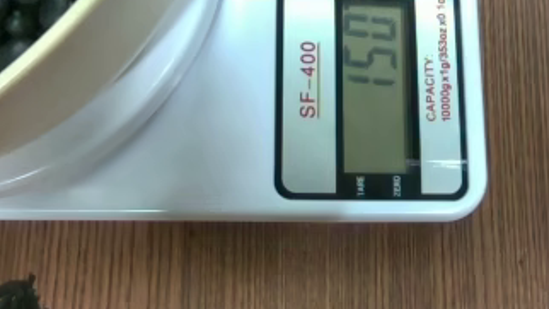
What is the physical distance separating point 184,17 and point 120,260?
78 millimetres

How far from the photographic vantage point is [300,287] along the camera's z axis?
17.2 centimetres

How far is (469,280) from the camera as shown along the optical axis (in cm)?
17.0

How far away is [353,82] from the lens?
0.518 ft

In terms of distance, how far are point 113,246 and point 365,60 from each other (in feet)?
0.314

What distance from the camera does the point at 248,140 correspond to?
0.506ft

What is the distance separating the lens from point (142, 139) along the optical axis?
0.154m

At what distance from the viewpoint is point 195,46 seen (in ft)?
0.501

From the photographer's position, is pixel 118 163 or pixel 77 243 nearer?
pixel 118 163

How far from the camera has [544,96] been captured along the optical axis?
0.175m

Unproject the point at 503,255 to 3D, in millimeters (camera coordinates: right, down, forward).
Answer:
(72, 31, 170)

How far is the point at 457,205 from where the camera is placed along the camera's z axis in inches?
6.13

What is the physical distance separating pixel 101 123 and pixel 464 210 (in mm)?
102

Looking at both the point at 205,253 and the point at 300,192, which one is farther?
the point at 205,253

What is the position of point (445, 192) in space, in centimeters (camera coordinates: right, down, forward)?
(4.9, 1.1, 15.6)

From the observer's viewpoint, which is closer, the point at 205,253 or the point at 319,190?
the point at 319,190

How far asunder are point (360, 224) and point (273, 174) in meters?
0.037

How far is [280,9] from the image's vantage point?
15.8 cm

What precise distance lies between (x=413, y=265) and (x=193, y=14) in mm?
99

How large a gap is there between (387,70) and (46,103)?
101 millimetres

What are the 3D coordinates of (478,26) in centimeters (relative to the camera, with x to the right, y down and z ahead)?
(6.8, -4.3, 17.8)
